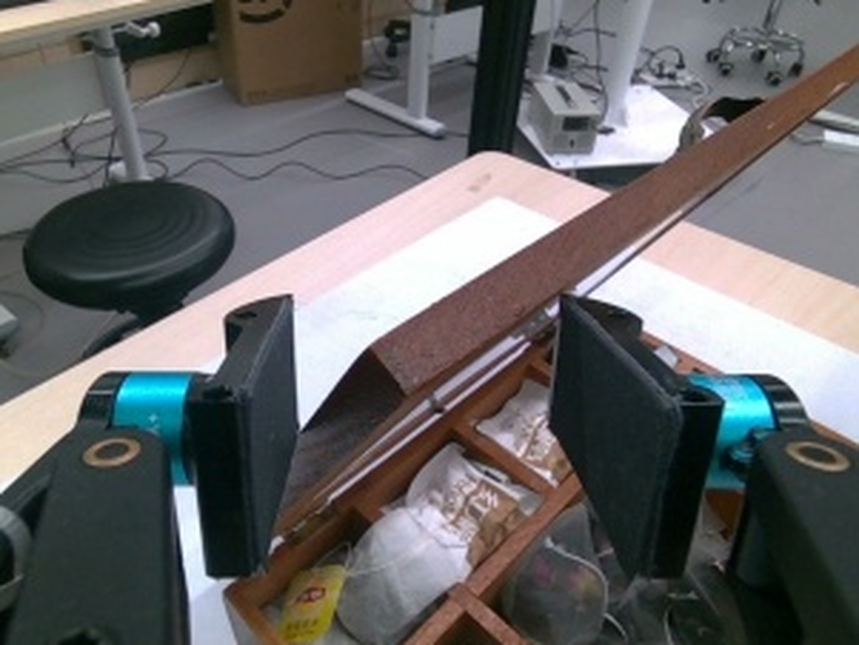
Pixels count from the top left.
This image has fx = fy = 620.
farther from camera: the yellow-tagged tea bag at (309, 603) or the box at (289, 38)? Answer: box
